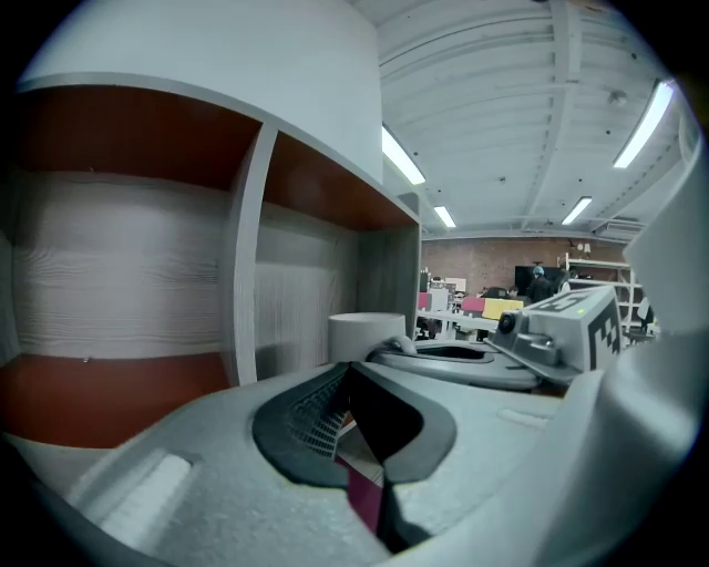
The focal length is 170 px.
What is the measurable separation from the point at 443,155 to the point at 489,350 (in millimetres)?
2671

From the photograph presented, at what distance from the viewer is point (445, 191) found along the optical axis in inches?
101.80

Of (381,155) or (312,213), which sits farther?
(381,155)

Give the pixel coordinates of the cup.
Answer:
[366, 331]

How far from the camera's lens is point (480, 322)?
1527 millimetres

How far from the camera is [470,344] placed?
12.6cm

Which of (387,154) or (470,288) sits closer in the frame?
(387,154)

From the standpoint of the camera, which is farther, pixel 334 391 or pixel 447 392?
pixel 334 391

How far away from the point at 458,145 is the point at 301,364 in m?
2.639

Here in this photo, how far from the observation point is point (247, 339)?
85 mm

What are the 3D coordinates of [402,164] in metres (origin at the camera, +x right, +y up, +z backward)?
(0.548, 1.279, -1.549)

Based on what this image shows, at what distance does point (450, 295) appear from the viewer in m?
2.058

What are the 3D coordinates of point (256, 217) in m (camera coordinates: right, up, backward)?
(-0.055, 0.037, -0.085)

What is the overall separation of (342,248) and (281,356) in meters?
0.218

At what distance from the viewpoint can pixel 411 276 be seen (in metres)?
0.271

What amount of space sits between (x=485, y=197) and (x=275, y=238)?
149.36 inches

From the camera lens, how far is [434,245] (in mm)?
4206

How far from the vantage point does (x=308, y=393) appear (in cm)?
6.9
